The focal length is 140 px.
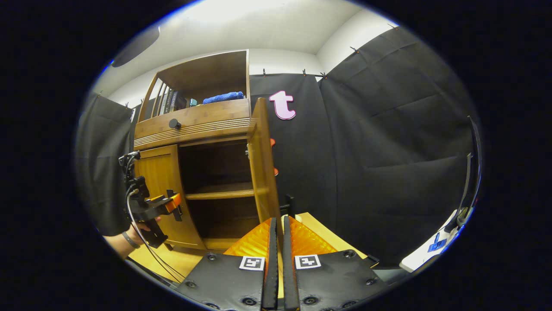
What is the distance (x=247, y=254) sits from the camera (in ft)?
0.240

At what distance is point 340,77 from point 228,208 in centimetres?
150.6

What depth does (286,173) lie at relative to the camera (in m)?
1.041

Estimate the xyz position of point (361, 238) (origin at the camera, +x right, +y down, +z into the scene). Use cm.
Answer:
(66.5, 70.6, 76.5)

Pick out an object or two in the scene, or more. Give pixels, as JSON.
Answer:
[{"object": "pale wooden floor", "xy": [185, 259]}]

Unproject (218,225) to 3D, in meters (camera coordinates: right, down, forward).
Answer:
(-0.373, 0.486, 0.739)

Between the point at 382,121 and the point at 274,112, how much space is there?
2.636 ft

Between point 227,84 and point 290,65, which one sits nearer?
point 227,84

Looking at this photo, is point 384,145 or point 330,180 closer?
point 384,145

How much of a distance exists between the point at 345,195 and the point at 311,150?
511mm

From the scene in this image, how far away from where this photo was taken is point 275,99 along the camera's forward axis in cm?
104.1

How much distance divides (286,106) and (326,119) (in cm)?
36.4

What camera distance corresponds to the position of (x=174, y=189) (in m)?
0.420

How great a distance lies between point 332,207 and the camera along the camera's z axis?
106.3 centimetres

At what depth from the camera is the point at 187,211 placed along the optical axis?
1.395 feet

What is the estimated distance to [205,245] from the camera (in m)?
0.432

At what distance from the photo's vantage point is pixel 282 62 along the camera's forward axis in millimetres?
1607

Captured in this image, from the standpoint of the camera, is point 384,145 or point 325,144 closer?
point 384,145
